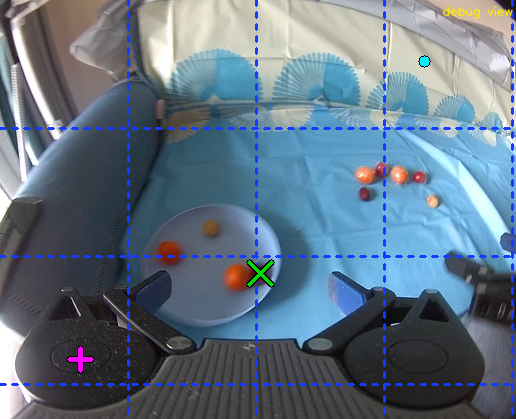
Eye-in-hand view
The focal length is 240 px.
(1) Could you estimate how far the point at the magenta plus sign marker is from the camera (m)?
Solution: ~0.043 m
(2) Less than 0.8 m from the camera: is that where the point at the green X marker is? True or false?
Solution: true
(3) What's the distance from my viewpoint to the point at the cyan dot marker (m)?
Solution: ~0.506 m
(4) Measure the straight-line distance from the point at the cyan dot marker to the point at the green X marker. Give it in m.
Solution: ~0.826 m
